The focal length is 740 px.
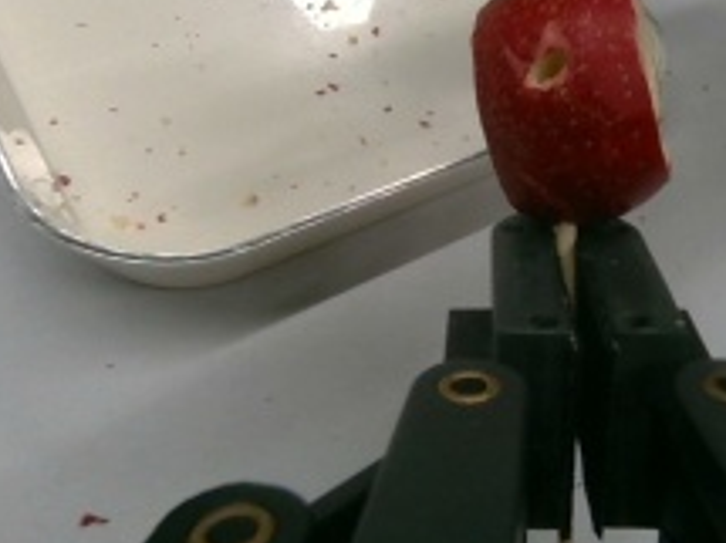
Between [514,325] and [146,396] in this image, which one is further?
[146,396]

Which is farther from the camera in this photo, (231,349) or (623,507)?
(231,349)

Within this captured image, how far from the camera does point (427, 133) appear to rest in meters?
0.169

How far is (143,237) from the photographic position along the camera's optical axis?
0.147 metres

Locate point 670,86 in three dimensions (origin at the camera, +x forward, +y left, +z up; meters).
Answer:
(0.192, -0.086, 0.052)

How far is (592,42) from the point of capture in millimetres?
77

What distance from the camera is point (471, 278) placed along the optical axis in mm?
150

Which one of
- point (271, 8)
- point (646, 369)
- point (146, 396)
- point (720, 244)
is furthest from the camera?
point (271, 8)

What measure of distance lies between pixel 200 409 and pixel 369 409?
0.028m

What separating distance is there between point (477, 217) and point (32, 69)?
0.102 meters

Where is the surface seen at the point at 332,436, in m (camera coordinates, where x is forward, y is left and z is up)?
(0.129, 0.005, -0.028)

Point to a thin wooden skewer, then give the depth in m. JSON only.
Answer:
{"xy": [562, 251], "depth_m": 0.090}

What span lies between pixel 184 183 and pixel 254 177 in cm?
1.4

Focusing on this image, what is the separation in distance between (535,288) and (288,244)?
0.063 meters

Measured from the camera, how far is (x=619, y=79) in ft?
0.256

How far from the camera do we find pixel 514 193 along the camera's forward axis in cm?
9.1

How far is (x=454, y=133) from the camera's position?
169mm

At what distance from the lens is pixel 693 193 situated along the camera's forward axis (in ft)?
0.554
